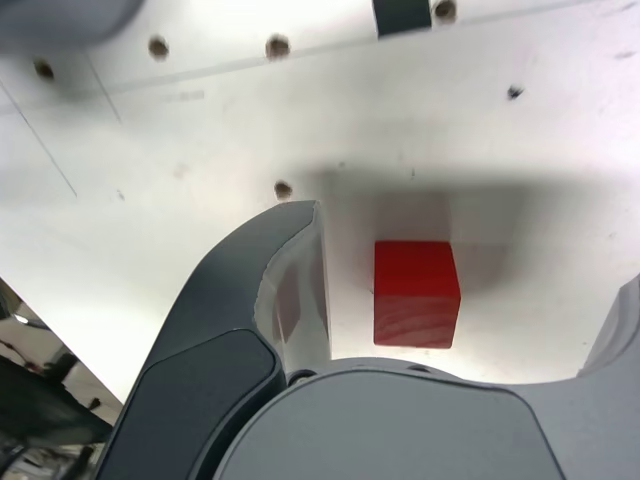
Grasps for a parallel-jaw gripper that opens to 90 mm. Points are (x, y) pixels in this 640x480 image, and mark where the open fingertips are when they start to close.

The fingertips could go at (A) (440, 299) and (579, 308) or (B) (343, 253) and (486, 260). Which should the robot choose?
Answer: B

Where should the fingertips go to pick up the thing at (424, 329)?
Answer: [[353, 278], [469, 282]]

